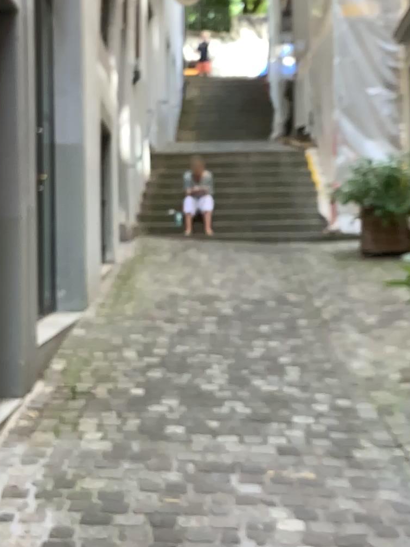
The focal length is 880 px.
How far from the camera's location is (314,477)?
3.36 metres

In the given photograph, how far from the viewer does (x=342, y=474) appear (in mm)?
3404

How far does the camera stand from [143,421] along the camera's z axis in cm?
400

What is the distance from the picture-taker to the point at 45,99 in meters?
4.77

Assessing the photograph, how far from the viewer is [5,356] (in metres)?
4.01
